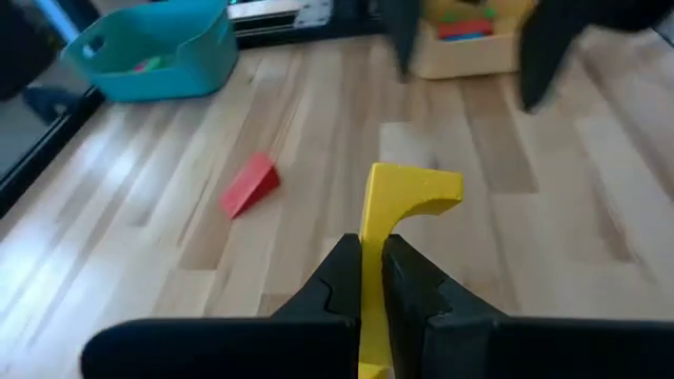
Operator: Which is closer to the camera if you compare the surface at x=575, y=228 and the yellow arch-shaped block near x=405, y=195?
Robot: The yellow arch-shaped block near x=405, y=195
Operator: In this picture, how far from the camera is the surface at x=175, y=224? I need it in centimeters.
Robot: 32.4 cm
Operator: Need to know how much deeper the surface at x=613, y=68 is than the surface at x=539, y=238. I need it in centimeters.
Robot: 11.0 cm
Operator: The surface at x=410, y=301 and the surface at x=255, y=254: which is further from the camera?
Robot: The surface at x=255, y=254
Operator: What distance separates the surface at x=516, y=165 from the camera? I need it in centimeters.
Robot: 30.2 cm
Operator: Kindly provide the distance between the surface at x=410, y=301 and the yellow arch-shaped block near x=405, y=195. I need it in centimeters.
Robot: 4.8 cm
